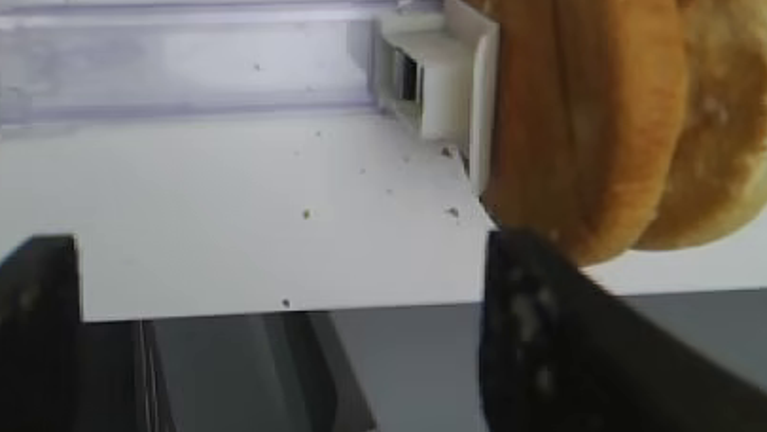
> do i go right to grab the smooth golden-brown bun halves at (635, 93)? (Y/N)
Y.
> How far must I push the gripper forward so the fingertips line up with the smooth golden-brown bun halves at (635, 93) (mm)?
Around 63 mm.
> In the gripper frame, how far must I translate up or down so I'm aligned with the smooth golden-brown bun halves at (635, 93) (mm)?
Up: 3 mm.
